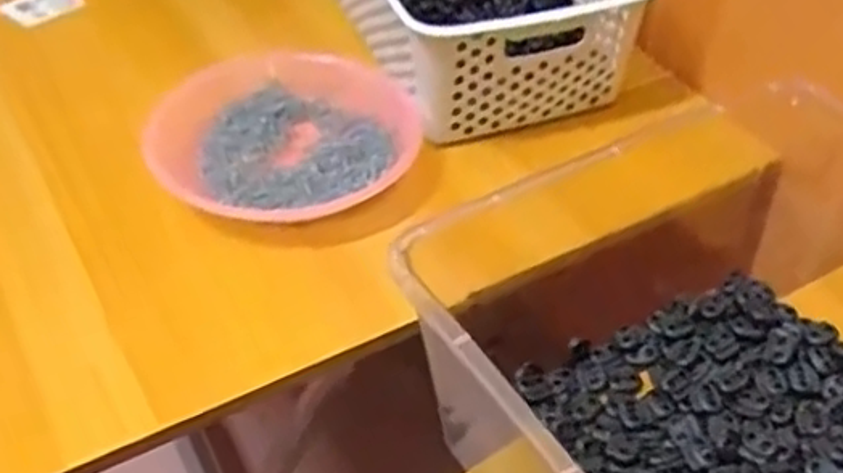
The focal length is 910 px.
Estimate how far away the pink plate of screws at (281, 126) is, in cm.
67.2
